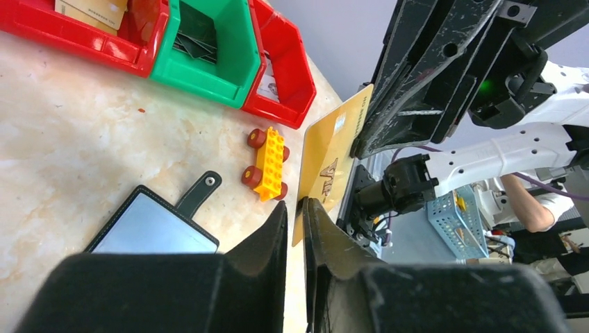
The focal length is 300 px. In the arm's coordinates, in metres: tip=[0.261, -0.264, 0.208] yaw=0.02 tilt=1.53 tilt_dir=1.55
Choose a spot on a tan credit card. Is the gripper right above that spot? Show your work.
Tan credit card: pixel (330, 135)
Going straight down, the gripper lands at: (145, 283)
Offset right in the image ≈ -0.011 m (measured parallel to the ground, though from here the point appears right of the landing spot)
Offset up in the image ≈ 0.019 m
Image right, in the arm's axes = (cos(yaw), sin(yaw)) = (cos(0.02), sin(0.02)) = (1.000, 0.020)
Image up, in the arm's axes = (-sin(yaw), cos(yaw)) = (-0.020, 1.000)
Move = offset right × image right + offset up × image up = -0.011 × (1.000, 0.020) + 0.019 × (-0.020, 1.000) = (-0.011, 0.019) m
New position = tip + move = (0.261, -0.264) + (-0.011, 0.019) = (0.250, -0.245) m
Length of the move = √((-0.011)² + 0.019²) = 0.022 m
Lined up (within 0.02 m)? 0.022 ≥ 0.02, so no
